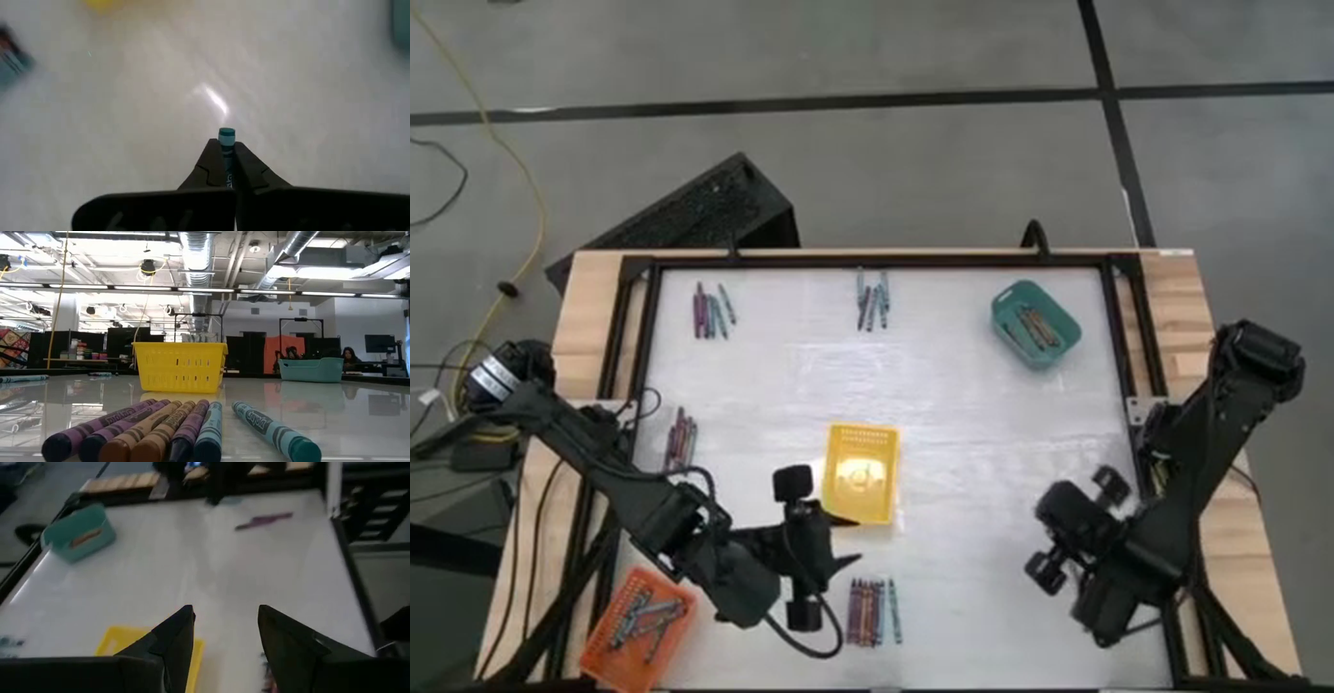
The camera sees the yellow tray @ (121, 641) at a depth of 33.2 cm.
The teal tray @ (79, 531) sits 53.3 cm from the camera.
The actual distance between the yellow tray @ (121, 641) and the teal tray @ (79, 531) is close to 35.9 cm.
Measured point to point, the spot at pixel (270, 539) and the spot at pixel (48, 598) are 50.6 cm apart.
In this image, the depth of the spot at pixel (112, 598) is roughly 42.7 cm.
